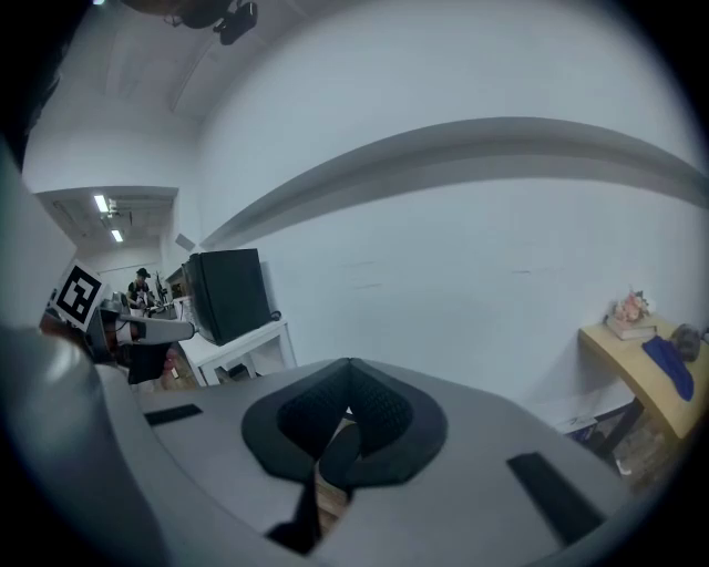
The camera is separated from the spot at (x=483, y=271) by 20.9 inches.
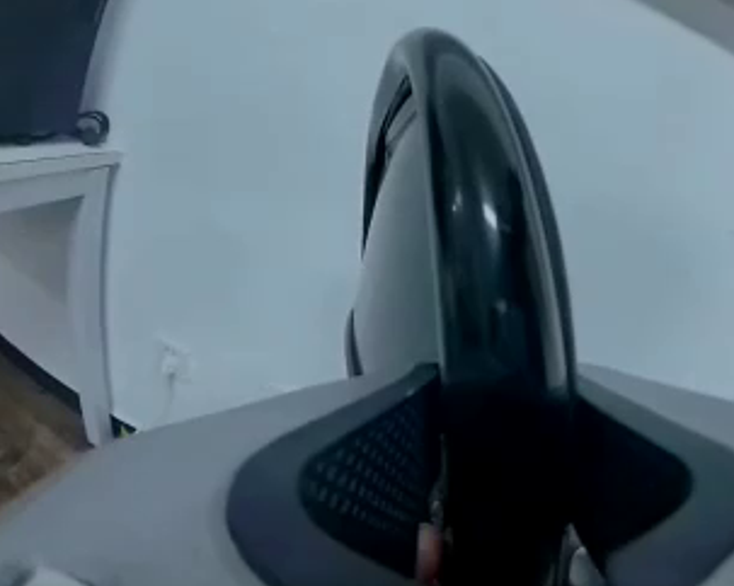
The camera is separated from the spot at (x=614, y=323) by 23.2 inches.
